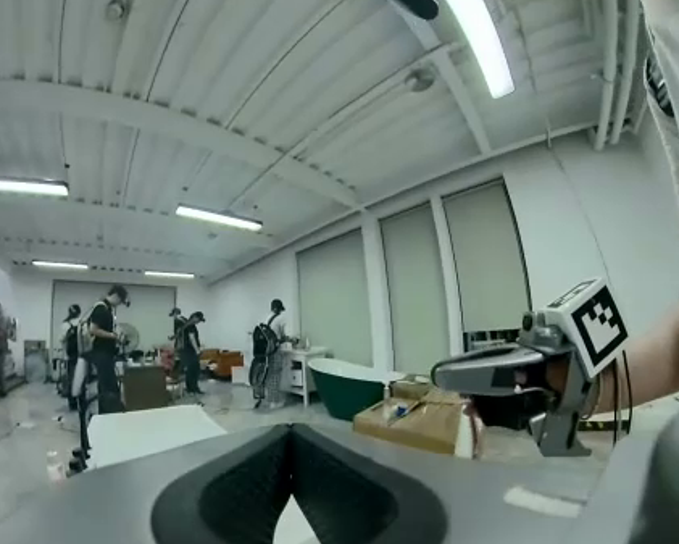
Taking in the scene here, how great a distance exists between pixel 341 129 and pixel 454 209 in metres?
1.684

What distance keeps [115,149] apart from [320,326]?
3.723 metres

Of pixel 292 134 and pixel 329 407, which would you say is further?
pixel 329 407

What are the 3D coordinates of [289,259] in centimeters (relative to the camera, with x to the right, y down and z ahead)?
(-95.4, -26.1, 462.0)

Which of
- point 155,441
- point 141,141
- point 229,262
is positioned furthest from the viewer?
point 229,262

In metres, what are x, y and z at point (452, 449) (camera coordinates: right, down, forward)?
(0.670, 0.944, 1.113)

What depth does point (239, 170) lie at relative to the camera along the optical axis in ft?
8.457

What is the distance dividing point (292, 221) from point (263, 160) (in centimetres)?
183.8

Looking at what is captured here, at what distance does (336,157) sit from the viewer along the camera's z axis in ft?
8.765

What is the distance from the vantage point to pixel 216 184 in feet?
8.979

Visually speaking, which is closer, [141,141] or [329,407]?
[141,141]

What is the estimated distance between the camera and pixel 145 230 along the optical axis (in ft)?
10.789

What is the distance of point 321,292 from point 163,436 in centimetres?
336.2

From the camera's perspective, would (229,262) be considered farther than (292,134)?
Yes

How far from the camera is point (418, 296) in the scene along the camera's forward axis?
3.166 meters

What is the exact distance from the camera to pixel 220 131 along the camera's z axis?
1904 millimetres

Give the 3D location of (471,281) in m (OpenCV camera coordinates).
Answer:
(1.558, 0.085, 2.788)

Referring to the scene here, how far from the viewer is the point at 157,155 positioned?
1.980 meters

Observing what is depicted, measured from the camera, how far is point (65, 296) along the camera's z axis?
3.132 metres

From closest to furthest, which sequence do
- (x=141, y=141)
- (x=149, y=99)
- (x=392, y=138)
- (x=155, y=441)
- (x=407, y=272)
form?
(x=155, y=441) → (x=149, y=99) → (x=141, y=141) → (x=392, y=138) → (x=407, y=272)

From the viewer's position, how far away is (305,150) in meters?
2.490

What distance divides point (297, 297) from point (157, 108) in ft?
11.686

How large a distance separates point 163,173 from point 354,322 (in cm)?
323.8
